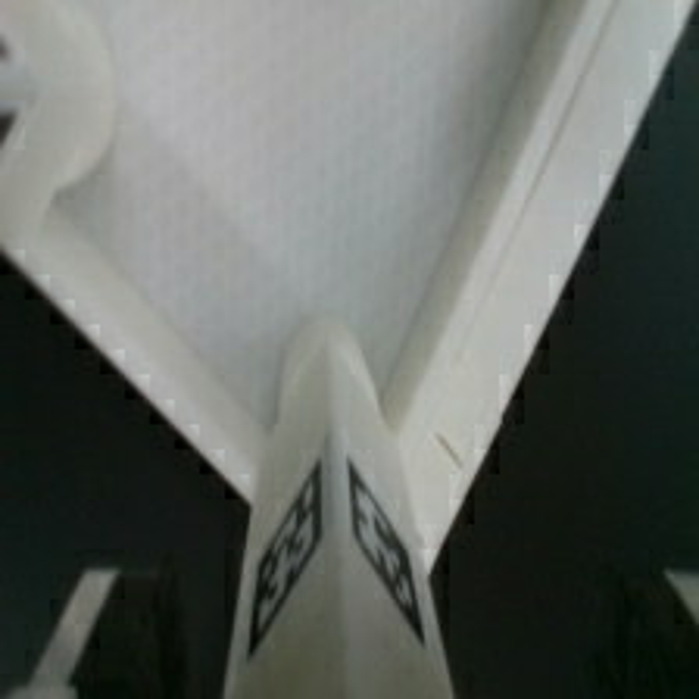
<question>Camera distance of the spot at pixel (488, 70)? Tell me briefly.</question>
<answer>Maybe 175 millimetres.</answer>
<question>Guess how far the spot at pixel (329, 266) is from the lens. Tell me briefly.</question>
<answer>Approximately 177 millimetres.</answer>
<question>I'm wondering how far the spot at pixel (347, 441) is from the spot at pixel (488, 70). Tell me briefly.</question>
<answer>They're about 103 millimetres apart.</answer>
